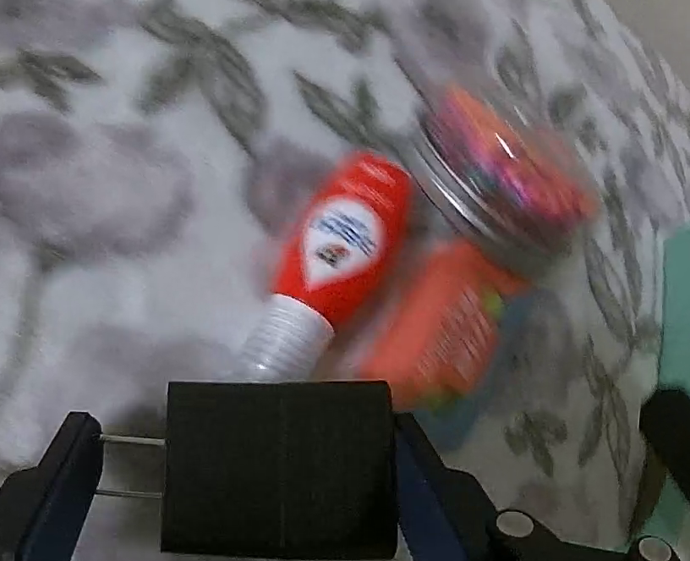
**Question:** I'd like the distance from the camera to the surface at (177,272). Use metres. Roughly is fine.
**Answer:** about 0.13 metres

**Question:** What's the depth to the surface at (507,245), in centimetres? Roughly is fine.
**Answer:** about 15 centimetres

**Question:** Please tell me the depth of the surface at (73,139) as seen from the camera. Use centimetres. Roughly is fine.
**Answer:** about 13 centimetres

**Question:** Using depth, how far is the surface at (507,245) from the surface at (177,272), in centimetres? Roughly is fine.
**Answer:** about 9 centimetres

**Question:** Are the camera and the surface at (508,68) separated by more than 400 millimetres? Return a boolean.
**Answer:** false

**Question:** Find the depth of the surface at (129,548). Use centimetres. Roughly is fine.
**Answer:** about 11 centimetres

